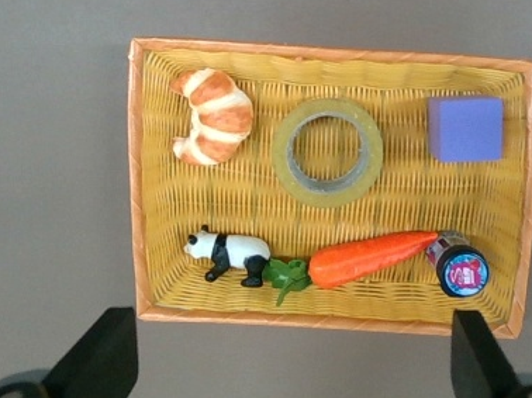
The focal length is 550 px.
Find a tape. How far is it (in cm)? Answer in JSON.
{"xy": [315, 193], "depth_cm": 55.6}
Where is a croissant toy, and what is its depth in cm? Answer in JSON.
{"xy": [221, 108], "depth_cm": 54.1}
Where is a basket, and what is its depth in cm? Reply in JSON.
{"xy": [484, 200], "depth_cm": 59.2}
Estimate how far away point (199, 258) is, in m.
0.60
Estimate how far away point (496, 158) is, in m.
0.53
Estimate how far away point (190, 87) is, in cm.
54.8
